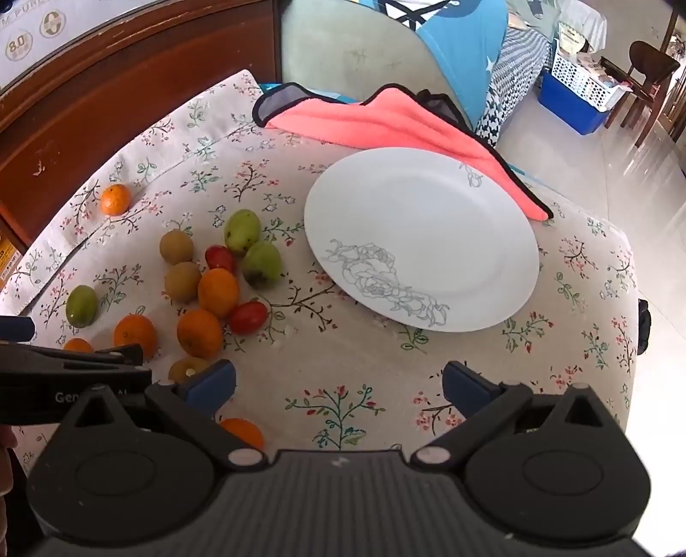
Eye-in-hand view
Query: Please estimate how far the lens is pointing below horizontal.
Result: 57 degrees.
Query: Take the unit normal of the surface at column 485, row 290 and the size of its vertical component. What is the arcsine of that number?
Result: 72 degrees.
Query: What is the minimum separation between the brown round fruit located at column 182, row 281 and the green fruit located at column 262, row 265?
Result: 3.2 centimetres.
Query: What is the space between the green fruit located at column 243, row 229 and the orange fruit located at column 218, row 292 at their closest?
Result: 2.6 centimetres.
